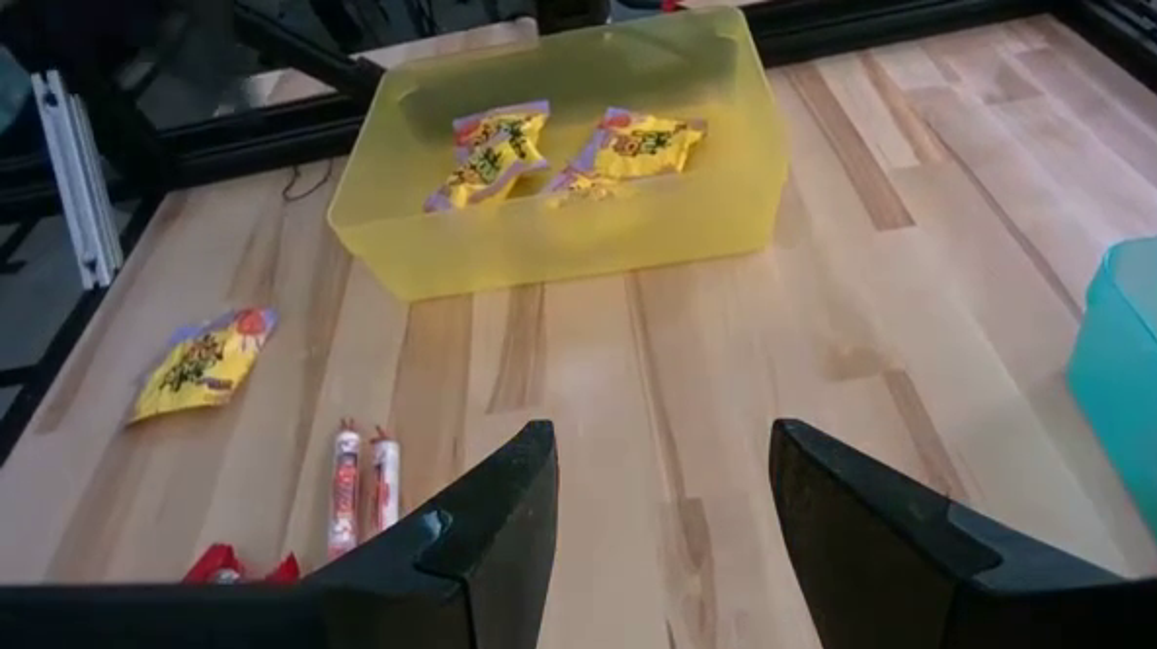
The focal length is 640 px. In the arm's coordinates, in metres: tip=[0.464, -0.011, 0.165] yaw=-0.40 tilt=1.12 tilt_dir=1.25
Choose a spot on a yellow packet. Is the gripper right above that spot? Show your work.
Yellow packet: at (192, 381)
Going straight down, the gripper lands: below the picture
Offset right in the picture: about -0.286 m
Offset up in the picture: about 0.172 m
Picture right, in the arm's axes = (cos(yaw), sin(yaw)) = (cos(-0.40), sin(-0.40)) = (0.921, -0.389)
Picture up, in the arm's axes = (-sin(yaw), cos(yaw)) = (0.389, 0.921)
Move = offset right * picture right + offset up * picture up = -0.286 * (0.921, -0.389) + 0.172 * (0.389, 0.921) = (-0.196, 0.270) m
Goal = tip + move = (0.464, -0.011) + (-0.196, 0.270) = (0.268, 0.259) m
Distance to move = sqrt((-0.196)^2 + 0.270^2) = 0.334 m
Lined up (within 0.02 m)? 0.334 >= 0.02, so no
